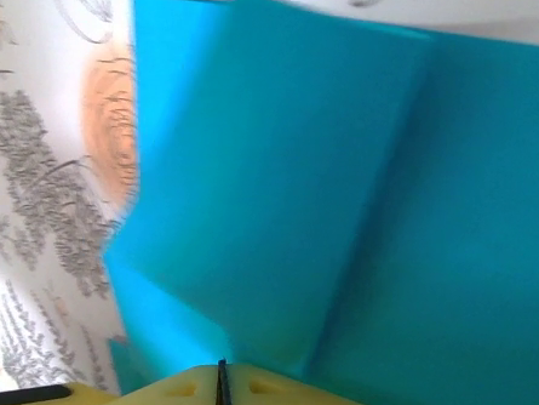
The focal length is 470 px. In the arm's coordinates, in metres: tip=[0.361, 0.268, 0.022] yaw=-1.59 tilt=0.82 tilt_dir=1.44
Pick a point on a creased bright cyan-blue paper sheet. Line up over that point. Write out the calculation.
Creased bright cyan-blue paper sheet: pixel (464, 319)
Spot straight below the gripper: (254, 363)
Error right in the picture ≈ 0.038 m
Error up in the picture ≈ 0.030 m
Picture right, in the arm's axes = (cos(yaw), sin(yaw)) = (cos(-1.59), sin(-1.59)) = (-0.019, -1.000)
Picture up, in the arm's axes = (-sin(yaw), cos(yaw)) = (1.000, -0.019)
Move = error right · picture right + error up · picture up = 0.038 · (-0.019, -1.000) + 0.030 · (1.000, -0.019) = (0.029, -0.039) m
Target = tip + move = (0.361, 0.268) + (0.029, -0.039) = (0.390, 0.229) m
Length of the move = √(0.029² + (-0.039)²) = 0.049 m
Lined up already (within 0.02 m)? 0.049 ≥ 0.02, so no
